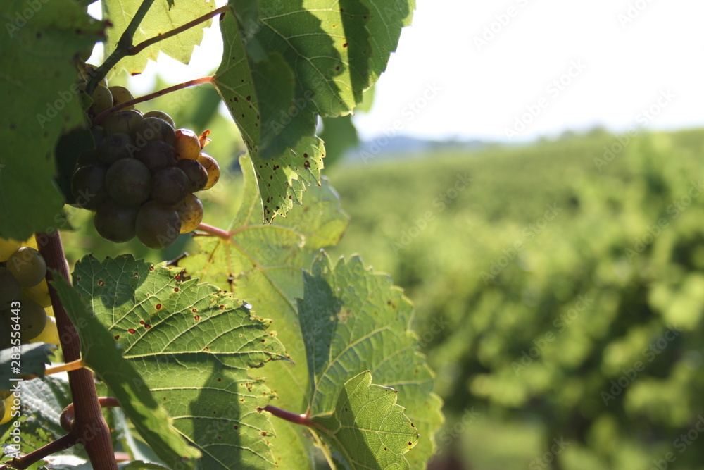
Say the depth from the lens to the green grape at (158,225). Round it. The green grape at (158,225) sits about 12 inches away.
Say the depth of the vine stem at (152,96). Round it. The vine stem at (152,96) sits about 12 inches away.
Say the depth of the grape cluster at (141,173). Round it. The grape cluster at (141,173) sits about 12 inches away.
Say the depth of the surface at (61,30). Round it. The surface at (61,30) sits about 11 inches away.
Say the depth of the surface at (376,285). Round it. The surface at (376,285) sits about 16 inches away.
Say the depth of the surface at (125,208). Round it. The surface at (125,208) sits about 12 inches away.
